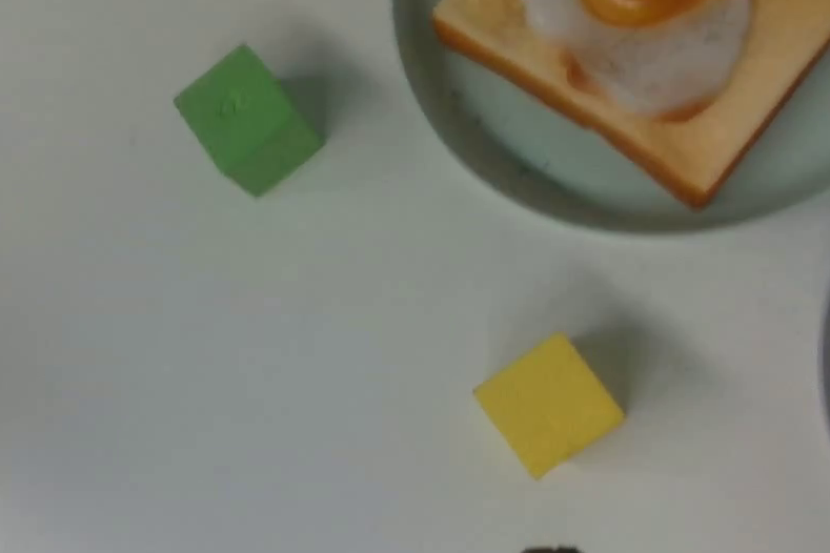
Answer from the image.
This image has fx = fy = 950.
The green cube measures 4.7 cm across.
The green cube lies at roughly 33.9 cm from the camera.
